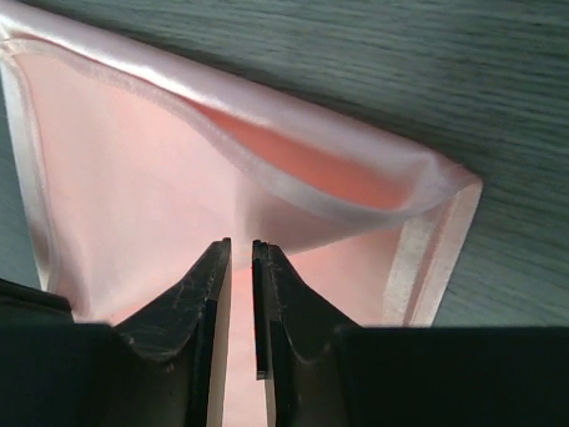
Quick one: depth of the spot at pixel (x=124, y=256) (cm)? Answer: Roughly 27.4 centimetres
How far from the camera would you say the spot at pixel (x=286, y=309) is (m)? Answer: Roughly 0.092 metres
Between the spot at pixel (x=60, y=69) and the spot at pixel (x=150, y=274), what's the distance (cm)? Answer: Roughly 11.5 centimetres
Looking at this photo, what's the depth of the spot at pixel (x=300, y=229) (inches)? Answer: Roughly 7.3 inches
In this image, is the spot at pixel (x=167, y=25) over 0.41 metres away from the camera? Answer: No
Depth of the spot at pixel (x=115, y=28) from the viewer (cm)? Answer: Roughly 20.4 centimetres
